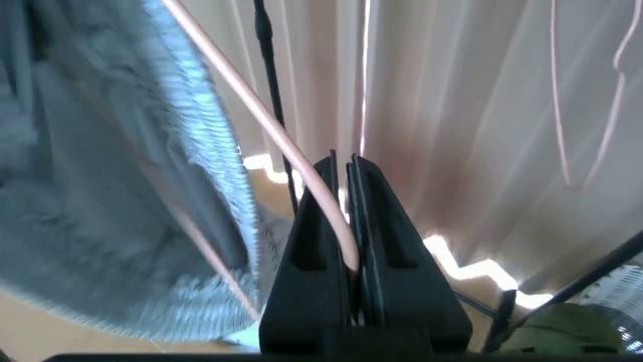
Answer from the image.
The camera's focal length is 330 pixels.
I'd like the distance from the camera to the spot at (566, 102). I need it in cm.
It's about 61.0 cm away.

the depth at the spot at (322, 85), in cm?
About 84.2 cm from the camera.

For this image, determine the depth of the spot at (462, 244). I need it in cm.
I'd say 109.4 cm.

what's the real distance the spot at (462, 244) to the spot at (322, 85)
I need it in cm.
The distance is about 70.3 cm.

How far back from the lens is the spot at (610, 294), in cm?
It's 72.4 cm away.

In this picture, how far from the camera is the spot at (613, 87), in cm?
Maybe 55.7 cm.

